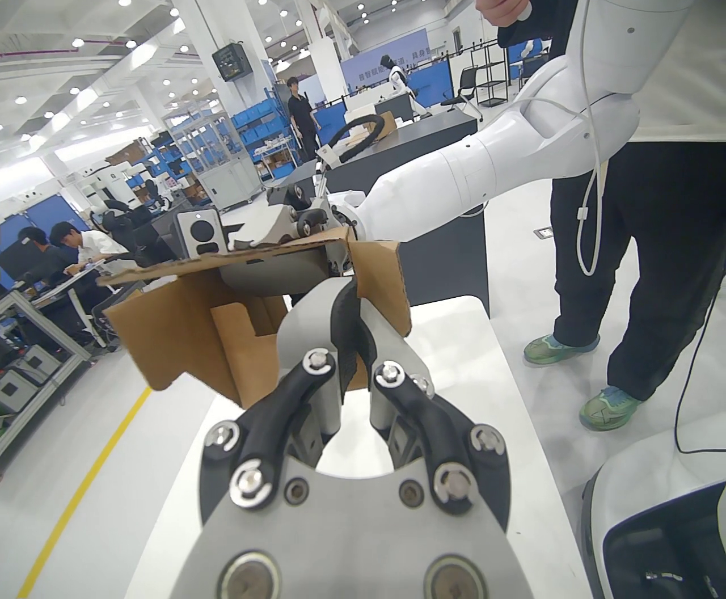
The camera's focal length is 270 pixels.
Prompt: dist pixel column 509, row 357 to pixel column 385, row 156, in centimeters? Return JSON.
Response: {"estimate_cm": 97.6}

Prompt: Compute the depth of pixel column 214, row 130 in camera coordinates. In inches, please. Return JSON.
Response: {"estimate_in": 195.3}

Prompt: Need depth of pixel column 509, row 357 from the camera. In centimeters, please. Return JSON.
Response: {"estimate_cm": 117.9}

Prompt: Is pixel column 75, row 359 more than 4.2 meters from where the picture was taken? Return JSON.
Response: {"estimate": false}

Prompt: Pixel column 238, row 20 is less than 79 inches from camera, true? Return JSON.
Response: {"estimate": false}

